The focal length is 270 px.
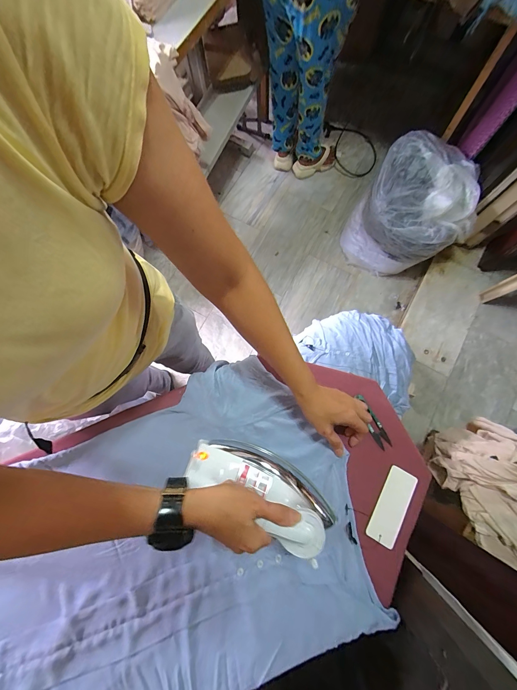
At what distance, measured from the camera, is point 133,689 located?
0.393 metres

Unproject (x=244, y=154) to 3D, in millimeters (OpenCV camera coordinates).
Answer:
(-84, -1146, 1617)

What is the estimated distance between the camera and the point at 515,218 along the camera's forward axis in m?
1.210

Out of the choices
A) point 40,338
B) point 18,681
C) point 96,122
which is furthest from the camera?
point 18,681

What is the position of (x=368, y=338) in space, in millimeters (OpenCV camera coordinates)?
(337, -20, 826)

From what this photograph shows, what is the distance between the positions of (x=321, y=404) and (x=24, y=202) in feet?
1.341

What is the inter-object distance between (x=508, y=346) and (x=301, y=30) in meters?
1.602

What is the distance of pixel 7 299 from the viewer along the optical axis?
0.200 metres

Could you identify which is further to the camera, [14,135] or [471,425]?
[471,425]

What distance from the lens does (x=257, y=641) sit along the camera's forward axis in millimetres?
401

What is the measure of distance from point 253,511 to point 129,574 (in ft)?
0.984

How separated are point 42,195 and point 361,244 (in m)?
1.394

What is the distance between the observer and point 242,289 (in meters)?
0.355

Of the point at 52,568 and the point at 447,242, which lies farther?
the point at 447,242

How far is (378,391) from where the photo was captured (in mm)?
509

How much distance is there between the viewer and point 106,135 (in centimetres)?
17.8

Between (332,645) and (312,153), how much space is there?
1.840m

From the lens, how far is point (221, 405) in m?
0.515

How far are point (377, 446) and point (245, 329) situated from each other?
322 millimetres

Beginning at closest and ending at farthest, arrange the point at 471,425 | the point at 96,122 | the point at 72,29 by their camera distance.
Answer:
the point at 72,29
the point at 96,122
the point at 471,425

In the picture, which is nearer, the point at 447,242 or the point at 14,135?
the point at 14,135

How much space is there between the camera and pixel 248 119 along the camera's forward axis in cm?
157.5

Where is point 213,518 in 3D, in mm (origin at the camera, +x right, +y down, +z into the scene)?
(-50, 190, 294)
